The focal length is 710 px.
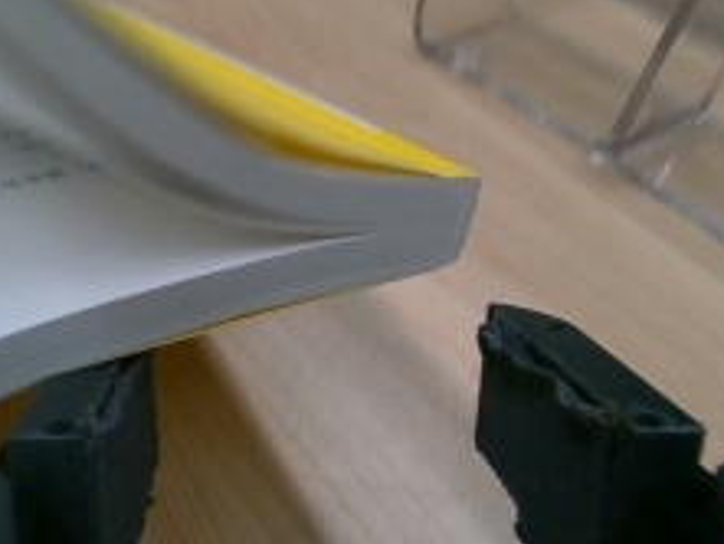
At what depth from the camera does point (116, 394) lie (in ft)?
0.251

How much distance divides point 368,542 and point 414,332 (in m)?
0.052

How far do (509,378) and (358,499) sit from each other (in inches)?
2.19

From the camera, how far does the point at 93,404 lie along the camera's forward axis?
0.071m

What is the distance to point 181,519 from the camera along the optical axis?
12.6cm

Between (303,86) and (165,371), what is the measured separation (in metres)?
0.115

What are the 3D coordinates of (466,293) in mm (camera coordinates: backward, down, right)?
(-177, 5, 24)

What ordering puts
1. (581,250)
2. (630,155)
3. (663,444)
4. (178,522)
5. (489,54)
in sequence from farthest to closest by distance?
1. (489,54)
2. (630,155)
3. (581,250)
4. (178,522)
5. (663,444)

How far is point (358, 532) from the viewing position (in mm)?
131

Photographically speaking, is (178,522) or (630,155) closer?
(178,522)

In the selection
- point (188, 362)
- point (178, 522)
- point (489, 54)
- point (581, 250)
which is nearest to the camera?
point (178, 522)

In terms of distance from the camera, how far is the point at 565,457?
8.1cm

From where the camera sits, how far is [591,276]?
18.8cm

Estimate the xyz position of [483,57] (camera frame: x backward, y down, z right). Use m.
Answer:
(-0.253, -0.072, 0.040)

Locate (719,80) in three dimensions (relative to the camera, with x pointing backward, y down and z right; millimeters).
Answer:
(-263, -64, 119)

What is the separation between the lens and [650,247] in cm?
19.9

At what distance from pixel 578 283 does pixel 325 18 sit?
137 millimetres

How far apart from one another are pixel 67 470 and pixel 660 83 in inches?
9.58

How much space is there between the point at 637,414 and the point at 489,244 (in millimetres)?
117

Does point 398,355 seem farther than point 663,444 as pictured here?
Yes

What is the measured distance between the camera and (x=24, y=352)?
77mm

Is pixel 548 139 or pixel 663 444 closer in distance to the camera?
pixel 663 444

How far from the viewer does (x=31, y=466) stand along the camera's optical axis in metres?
0.064
